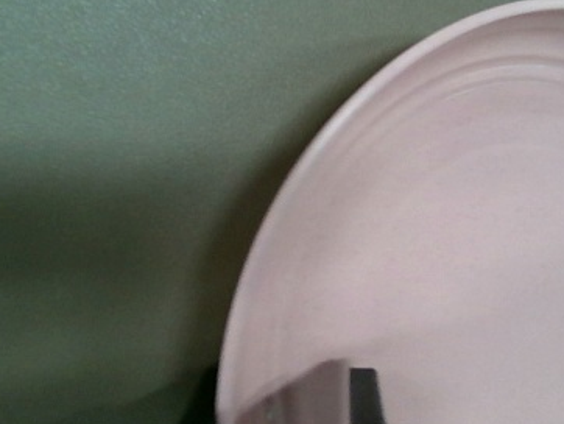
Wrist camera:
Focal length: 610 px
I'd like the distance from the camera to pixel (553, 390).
185 mm
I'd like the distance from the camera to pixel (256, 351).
144 mm
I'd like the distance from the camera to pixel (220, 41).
145 mm
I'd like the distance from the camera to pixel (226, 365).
135 mm
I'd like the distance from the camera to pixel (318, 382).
158 mm
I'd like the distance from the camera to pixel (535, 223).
172 mm
